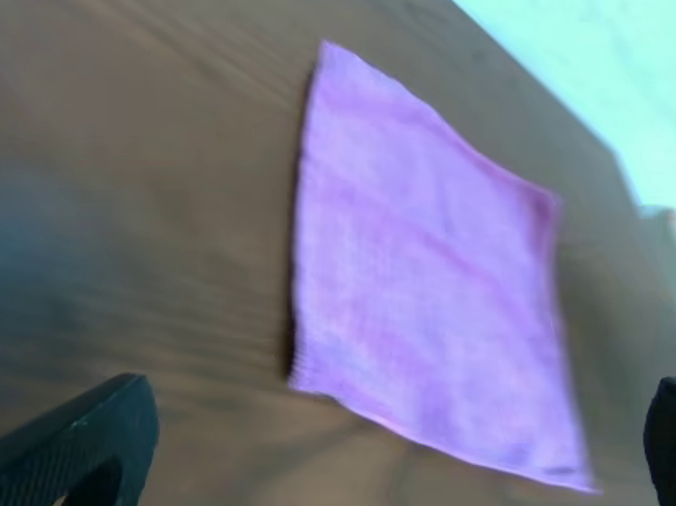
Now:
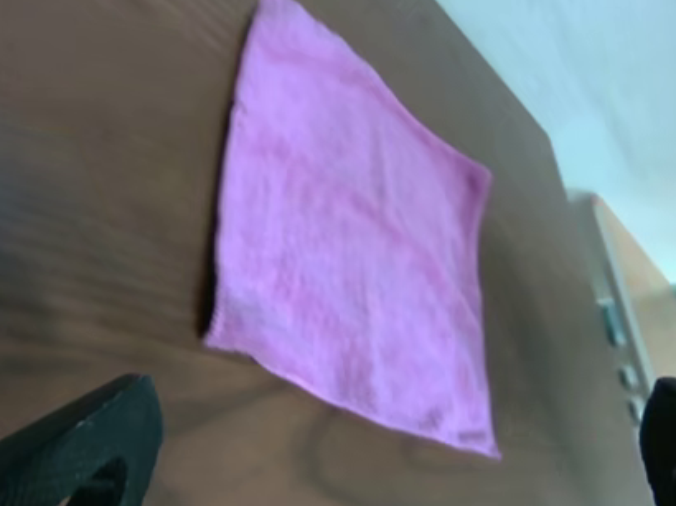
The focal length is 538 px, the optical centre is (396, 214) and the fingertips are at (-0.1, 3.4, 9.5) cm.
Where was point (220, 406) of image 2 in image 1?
[308, 448]
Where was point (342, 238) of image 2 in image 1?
[413, 274]
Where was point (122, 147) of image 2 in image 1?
[203, 205]
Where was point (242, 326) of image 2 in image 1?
[323, 368]
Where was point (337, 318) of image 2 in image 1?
[414, 356]
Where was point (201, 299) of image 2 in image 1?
[284, 344]
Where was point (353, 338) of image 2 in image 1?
[431, 375]
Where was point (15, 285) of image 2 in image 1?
[115, 341]
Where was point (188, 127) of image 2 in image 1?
[261, 181]
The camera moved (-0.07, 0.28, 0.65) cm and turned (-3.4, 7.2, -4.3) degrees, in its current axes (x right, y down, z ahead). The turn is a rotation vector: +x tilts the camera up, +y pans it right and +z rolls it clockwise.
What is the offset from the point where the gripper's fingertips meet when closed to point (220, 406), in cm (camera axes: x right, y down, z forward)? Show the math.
Same point in image 1: (308, 448)
Lens distortion: small
With the camera's turn undone = (308, 448) rotated by (3.4, -7.2, 4.3) degrees = (223, 408)
Disparity in x = 223 - 220 = 3 px, too small to triangulate
Depth ~ 23.7 cm
Right of the camera = (x - centre x) * depth / focal length = (220 - 396) * 23.7 / 538 = -7.8 cm
Down from the camera = (y - centre y) * depth / focal length = (406 - 214) * 23.7 / 538 = 8.5 cm
From the fingertips = (right, down, depth) - fingertips = (-7.8, 8.5, 23.7) - (-0.1, 3.4, 9.5) = (-7.7, 5.1, 14.2) cm
Between the fingers? no
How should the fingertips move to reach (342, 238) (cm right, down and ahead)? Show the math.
Same point in image 1: (413, 274)
Lens distortion: small
With the camera's turn undone = (413, 274) rotated by (3.4, -7.2, 4.3) degrees = (342, 241)
Disparity in y = 241 - 238 = 3 px, too small to triangulate
Depth ~ 35.7 cm
Right of the camera = (x - centre x) * depth / focal length = (342 - 396) * 35.7 / 538 = -3.6 cm
Down from the camera = (y - centre y) * depth / focal length = (238 - 214) * 35.7 / 538 = 1.6 cm
From the fingertips = (right, down, depth) - fingertips = (-3.6, 1.6, 35.7) - (-0.1, 3.4, 9.5) = (-3.5, -1.8, 26.2) cm
Between the fingers? no
